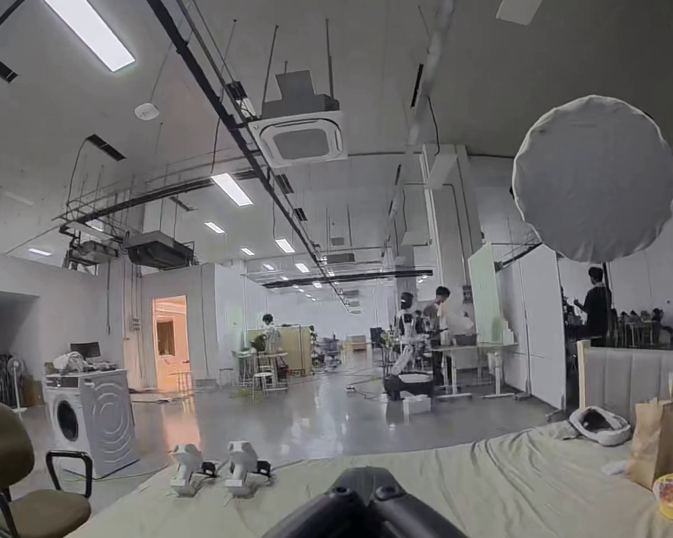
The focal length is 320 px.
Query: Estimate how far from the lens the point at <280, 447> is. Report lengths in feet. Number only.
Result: 8.8
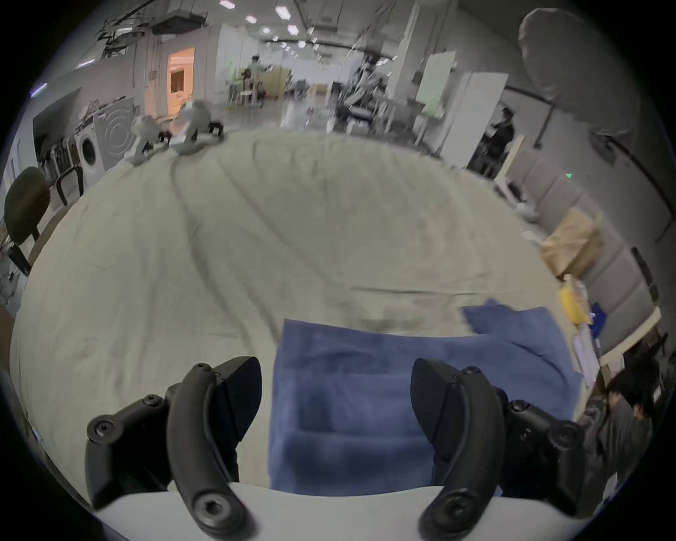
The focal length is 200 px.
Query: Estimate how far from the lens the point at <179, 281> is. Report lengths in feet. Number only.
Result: 0.6
